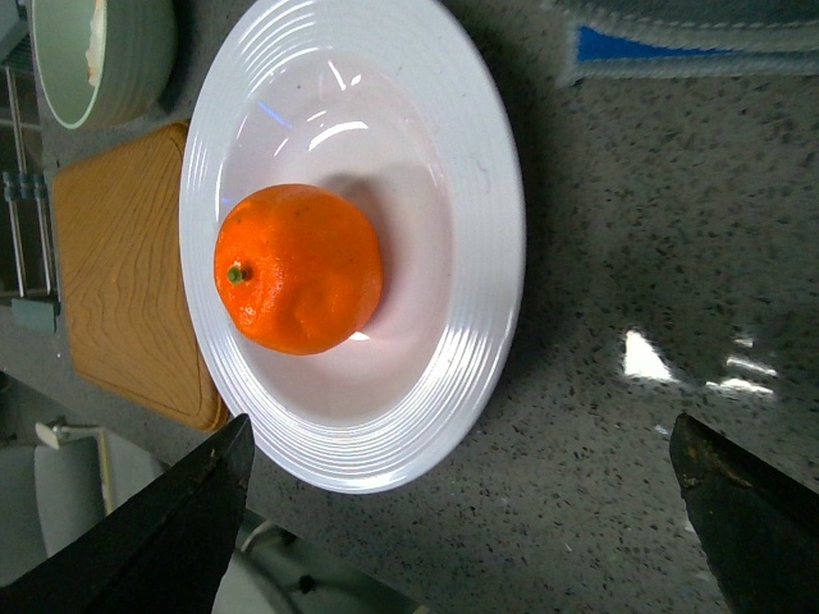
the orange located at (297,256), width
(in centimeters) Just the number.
7.3
